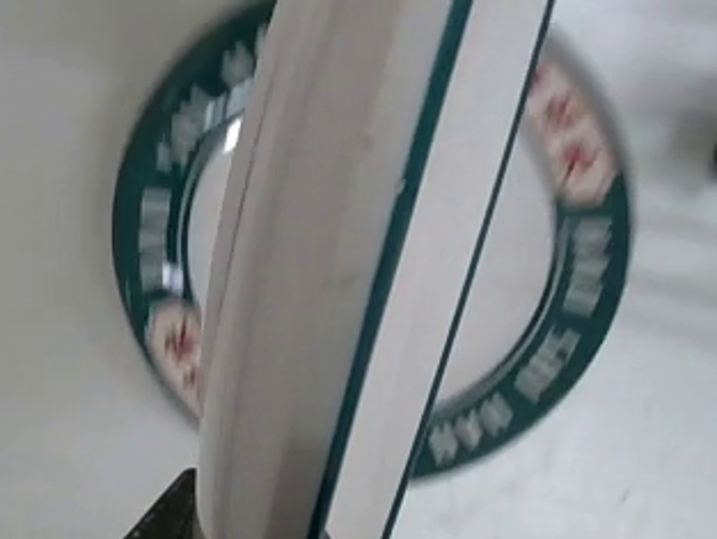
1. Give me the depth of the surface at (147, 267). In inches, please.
13.8
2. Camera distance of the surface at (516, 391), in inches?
15.0
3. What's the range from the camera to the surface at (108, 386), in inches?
14.9
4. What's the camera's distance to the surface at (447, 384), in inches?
14.9
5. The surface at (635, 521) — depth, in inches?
16.9
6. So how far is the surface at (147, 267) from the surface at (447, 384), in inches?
5.2
